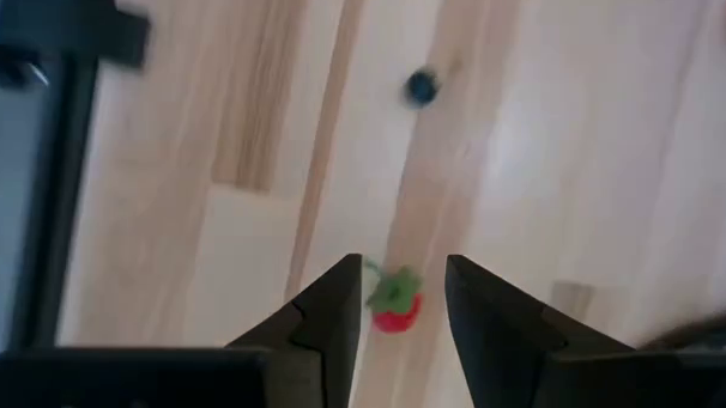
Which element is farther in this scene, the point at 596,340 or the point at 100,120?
the point at 100,120

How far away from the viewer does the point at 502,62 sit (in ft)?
0.61

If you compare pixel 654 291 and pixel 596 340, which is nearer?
pixel 596 340

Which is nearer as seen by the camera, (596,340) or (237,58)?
(596,340)

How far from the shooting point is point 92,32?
0.543ft

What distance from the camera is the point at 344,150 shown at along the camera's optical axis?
18.6 centimetres

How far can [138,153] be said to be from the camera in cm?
18.0

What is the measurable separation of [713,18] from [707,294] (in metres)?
0.14

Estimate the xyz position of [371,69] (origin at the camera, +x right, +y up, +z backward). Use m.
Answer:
(0.004, 0.063, -0.184)

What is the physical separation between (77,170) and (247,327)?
106 millimetres

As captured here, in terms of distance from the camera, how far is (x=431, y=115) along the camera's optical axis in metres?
0.19

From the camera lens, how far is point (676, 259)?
0.20 metres

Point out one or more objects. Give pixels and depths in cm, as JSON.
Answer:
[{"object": "dark berry", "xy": [421, 87], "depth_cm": 18.1}, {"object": "small red strawberry", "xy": [395, 304], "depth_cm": 18.1}]

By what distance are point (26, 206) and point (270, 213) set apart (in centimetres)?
10.9

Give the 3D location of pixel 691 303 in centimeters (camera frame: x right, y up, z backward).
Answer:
(17.8, -5.4, -20.6)

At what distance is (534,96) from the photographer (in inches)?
7.47

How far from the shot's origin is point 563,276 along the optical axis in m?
0.20

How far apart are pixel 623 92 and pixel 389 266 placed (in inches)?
5.76
